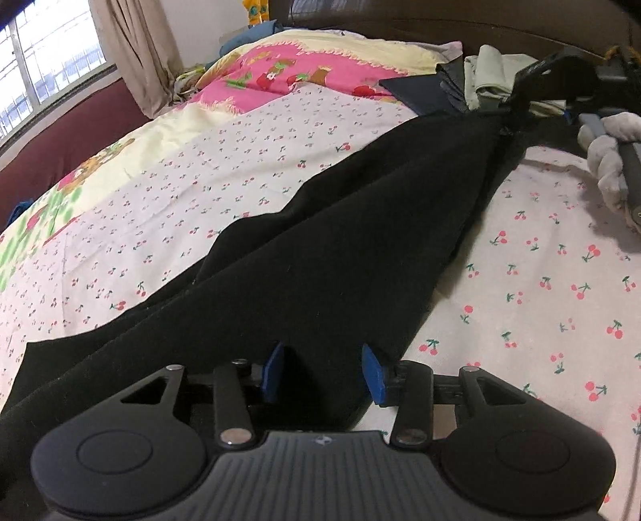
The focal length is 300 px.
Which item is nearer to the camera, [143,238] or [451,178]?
[451,178]

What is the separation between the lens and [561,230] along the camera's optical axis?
0.196 meters

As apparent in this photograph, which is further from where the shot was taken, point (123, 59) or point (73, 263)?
point (123, 59)

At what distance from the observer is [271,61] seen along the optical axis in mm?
628

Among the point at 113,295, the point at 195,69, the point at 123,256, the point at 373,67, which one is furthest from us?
the point at 195,69

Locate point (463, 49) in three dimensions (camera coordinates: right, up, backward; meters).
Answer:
(0.364, 0.590, -0.540)

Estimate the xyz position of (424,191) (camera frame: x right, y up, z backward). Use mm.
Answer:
(72, 60, -197)

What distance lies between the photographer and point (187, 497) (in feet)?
0.130

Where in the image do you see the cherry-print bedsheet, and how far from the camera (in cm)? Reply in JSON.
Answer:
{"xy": [541, 281], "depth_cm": 17.9}

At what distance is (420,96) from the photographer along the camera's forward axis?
0.436 m

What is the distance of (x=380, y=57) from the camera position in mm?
529

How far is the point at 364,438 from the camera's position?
0.198 ft

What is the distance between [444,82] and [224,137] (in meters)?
0.414

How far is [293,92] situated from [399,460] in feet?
2.286

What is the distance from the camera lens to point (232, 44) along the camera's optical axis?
0.922 meters

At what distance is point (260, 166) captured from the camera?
0.388 meters

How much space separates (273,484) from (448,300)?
17.3 cm

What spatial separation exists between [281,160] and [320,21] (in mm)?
930

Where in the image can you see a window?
(40,52)
